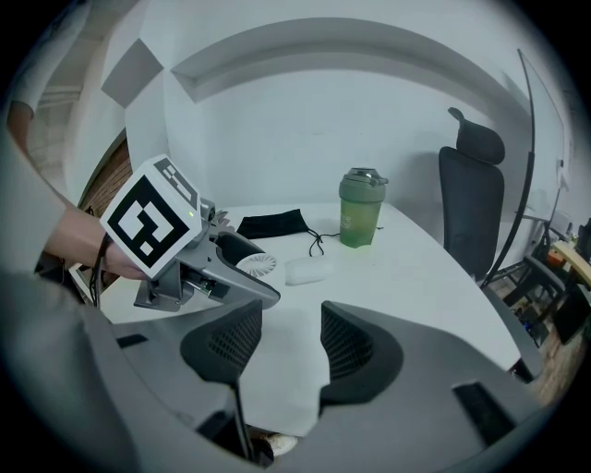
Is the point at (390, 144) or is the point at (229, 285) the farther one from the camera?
the point at (390, 144)

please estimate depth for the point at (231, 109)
46 centimetres

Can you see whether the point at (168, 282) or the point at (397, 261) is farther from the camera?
the point at (397, 261)

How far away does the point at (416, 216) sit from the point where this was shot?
59 centimetres

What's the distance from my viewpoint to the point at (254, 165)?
58 centimetres

